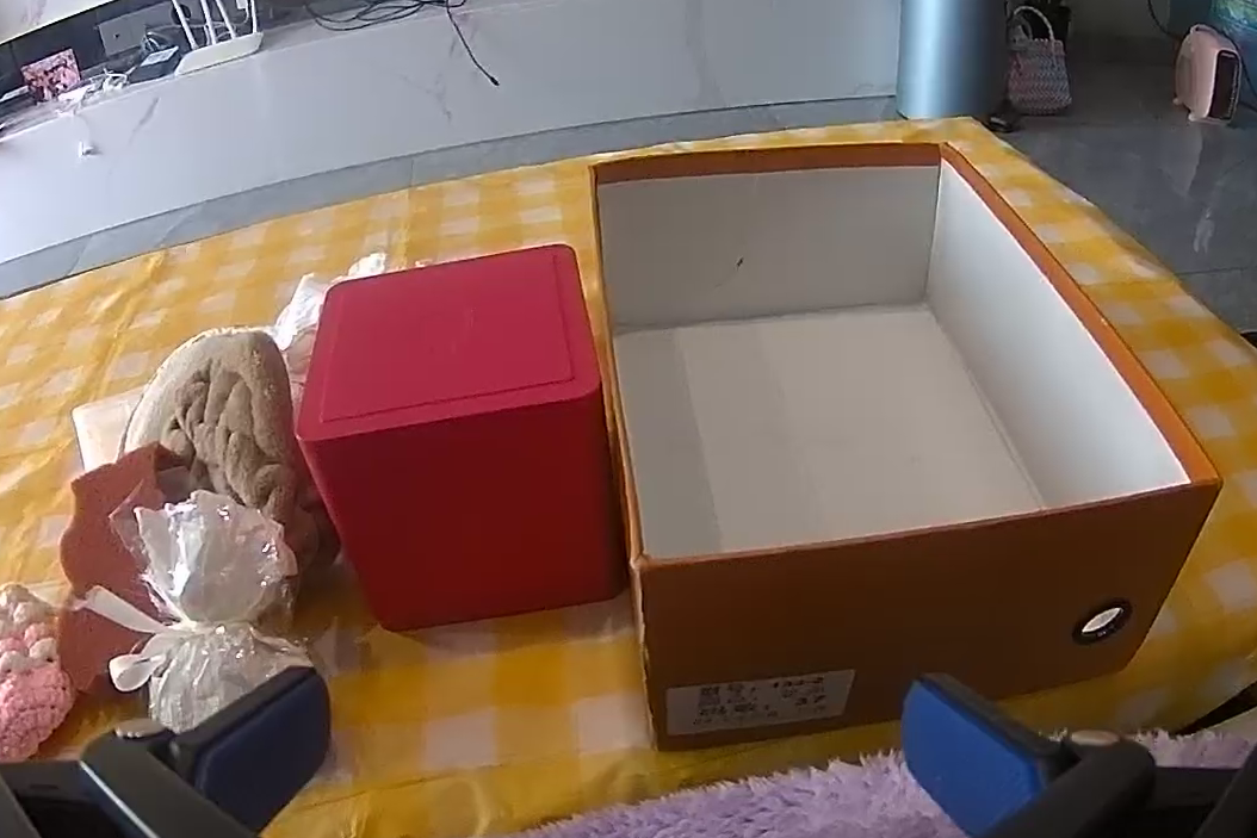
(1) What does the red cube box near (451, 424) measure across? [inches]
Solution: Approx. 4.5 inches
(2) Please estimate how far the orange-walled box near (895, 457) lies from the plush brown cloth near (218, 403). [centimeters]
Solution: Approx. 33.9 centimeters
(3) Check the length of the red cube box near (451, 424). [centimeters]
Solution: Approx. 16.2 centimeters
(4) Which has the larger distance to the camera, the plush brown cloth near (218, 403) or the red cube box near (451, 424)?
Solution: The plush brown cloth
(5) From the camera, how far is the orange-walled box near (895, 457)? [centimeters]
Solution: Approx. 45.5 centimeters
